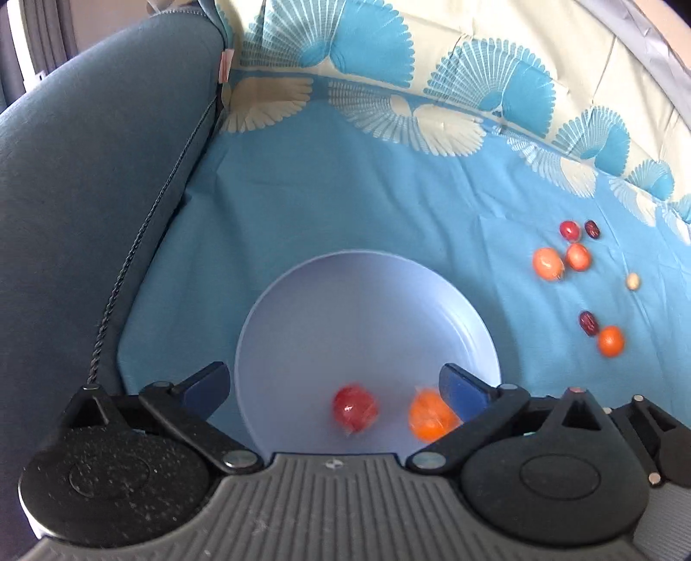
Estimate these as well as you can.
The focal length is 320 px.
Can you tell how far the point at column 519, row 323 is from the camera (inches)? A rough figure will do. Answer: roughly 11 in
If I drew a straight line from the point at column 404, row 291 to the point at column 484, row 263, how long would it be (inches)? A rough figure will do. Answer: roughly 5 in
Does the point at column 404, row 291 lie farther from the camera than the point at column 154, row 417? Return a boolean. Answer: true
